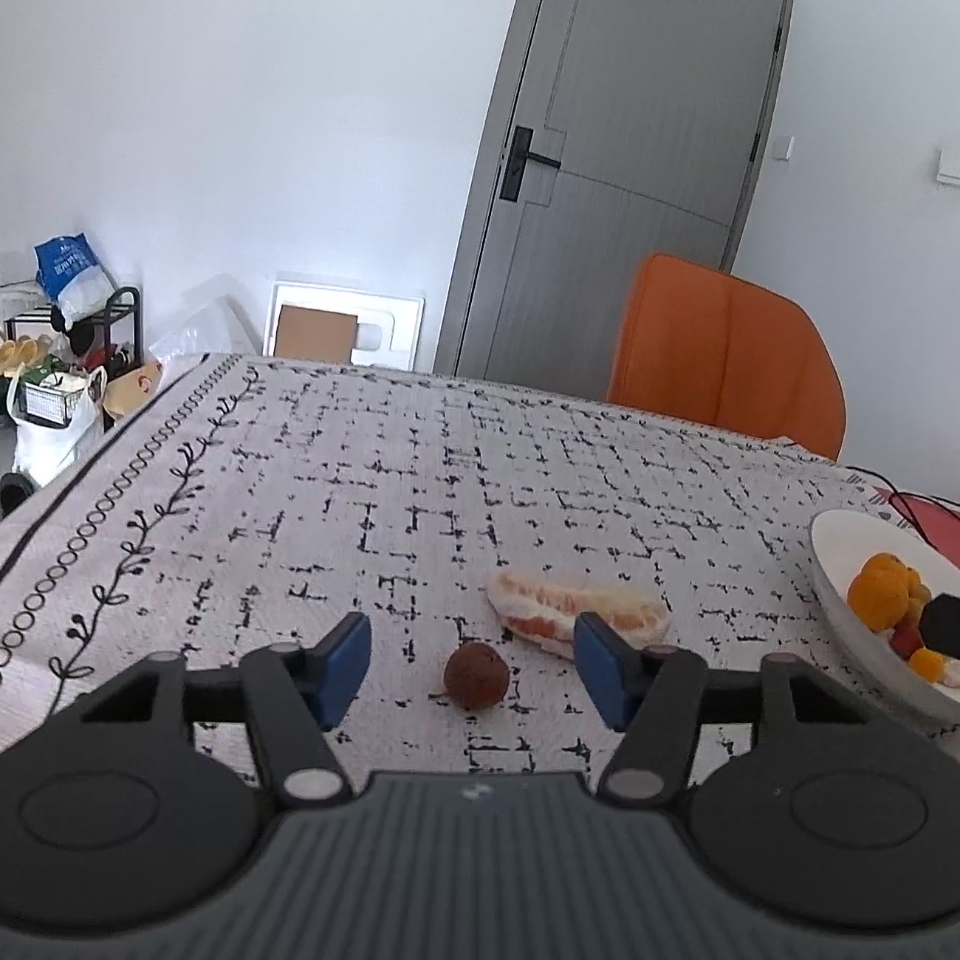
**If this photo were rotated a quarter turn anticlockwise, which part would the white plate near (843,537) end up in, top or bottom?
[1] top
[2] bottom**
[1]

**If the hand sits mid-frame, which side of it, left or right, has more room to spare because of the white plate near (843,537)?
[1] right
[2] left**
[2]

